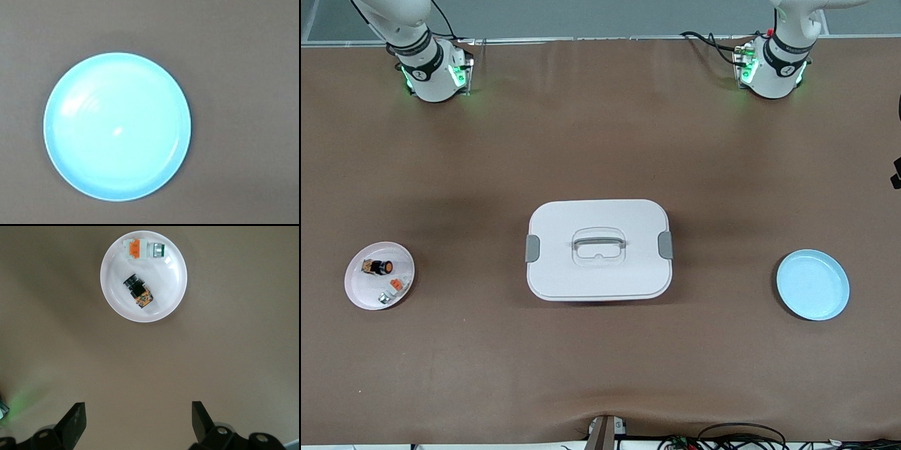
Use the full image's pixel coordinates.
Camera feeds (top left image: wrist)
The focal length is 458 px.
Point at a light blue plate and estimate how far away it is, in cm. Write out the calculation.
Pixel: (118, 126)
Edges: (43, 127), (191, 127)
Size in pixels = 191 − 43 = 148 px
True size ≈ 18.8 cm
Distance from the camera = focal length × true size ÷ size in pixels = 458 × 18.8 ÷ 148 = 58.2 cm
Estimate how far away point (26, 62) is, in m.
0.584
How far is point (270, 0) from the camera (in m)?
0.575
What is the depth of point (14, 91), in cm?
58.8
